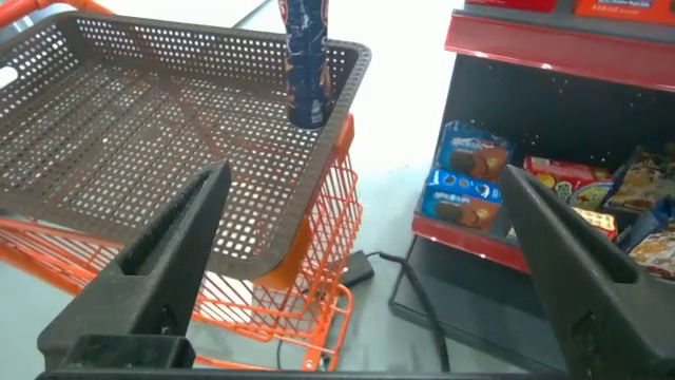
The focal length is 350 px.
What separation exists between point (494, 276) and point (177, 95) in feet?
3.093

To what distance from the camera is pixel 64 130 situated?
483 millimetres

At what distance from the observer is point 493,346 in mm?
918

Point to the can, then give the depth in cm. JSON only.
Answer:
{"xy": [306, 63], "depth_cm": 39.2}

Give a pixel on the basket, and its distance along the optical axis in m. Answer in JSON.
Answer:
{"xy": [138, 126], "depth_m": 0.487}

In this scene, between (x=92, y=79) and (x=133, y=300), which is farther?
(x=92, y=79)

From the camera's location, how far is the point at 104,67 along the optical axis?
1.908 ft

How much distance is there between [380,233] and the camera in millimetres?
1249

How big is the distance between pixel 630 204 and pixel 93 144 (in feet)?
2.895

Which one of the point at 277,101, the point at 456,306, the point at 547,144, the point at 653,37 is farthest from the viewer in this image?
the point at 456,306

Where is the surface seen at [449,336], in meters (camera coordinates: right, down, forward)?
(0.327, 0.390, 0.973)

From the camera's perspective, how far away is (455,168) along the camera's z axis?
2.426 ft

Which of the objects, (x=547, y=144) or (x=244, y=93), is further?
(x=547, y=144)

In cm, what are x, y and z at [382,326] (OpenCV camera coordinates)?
(14.4, 37.8, 101.5)

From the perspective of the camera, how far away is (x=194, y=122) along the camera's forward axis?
1.603ft

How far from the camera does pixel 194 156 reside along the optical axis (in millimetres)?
443

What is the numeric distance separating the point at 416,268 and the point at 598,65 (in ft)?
2.498

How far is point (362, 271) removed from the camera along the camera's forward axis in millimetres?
1109

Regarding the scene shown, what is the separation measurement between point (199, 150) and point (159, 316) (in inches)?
15.89
